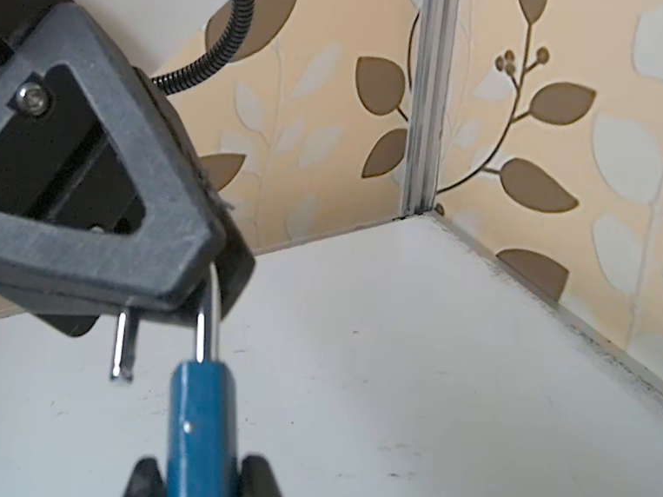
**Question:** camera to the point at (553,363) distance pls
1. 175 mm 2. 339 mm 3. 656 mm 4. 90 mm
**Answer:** 3.

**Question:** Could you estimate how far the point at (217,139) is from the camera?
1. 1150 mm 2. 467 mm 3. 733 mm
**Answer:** 3.

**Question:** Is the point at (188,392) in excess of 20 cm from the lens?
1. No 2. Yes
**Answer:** 1.

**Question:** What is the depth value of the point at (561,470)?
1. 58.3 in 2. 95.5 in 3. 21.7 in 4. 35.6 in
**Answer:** 3.

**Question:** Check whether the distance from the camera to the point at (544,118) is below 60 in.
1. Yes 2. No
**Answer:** 1.

